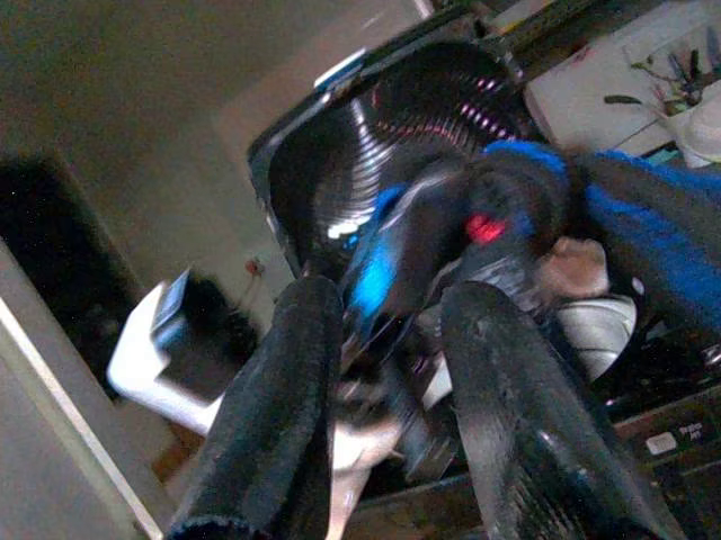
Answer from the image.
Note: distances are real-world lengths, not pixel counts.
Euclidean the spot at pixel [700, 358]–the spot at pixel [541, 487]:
42.9 cm
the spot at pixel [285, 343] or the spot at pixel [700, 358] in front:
The spot at pixel [285, 343]
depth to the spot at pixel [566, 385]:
6.2 cm
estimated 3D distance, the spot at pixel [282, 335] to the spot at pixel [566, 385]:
4.2 cm
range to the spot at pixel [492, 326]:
7.6 cm
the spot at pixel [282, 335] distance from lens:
7.2 cm
